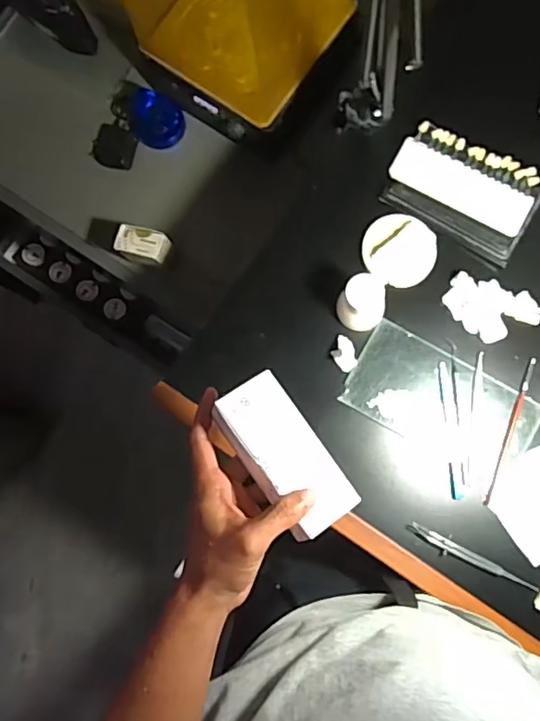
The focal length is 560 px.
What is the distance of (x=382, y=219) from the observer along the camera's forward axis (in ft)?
2.01

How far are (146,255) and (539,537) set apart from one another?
1.948 feet

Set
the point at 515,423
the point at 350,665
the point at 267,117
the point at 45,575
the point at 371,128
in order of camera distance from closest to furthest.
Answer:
1. the point at 350,665
2. the point at 515,423
3. the point at 371,128
4. the point at 267,117
5. the point at 45,575

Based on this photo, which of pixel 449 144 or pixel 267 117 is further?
pixel 267 117

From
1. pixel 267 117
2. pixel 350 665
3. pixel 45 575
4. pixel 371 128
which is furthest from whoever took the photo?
pixel 45 575

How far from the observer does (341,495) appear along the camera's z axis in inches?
17.19

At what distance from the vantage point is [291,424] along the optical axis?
454 mm

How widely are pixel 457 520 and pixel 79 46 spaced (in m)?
0.86

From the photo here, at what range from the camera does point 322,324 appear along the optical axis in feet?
1.99

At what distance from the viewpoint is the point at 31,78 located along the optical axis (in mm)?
900

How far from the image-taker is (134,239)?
783mm

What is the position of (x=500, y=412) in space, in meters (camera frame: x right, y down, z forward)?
(0.245, 0.055, 0.575)

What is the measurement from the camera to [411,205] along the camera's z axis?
610 mm

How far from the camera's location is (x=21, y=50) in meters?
0.90

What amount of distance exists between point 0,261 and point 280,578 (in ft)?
2.81

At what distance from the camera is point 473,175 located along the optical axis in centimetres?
60.4

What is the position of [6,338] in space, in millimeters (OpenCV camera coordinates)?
(-653, -53, 1466)

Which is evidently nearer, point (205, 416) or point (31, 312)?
point (205, 416)

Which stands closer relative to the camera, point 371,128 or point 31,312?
point 371,128

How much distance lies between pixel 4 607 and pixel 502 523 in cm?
124.2

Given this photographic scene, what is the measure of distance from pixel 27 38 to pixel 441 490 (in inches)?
34.50

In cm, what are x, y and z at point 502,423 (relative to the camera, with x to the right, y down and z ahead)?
(24.7, 6.6, 57.4)

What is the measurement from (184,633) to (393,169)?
0.49 m
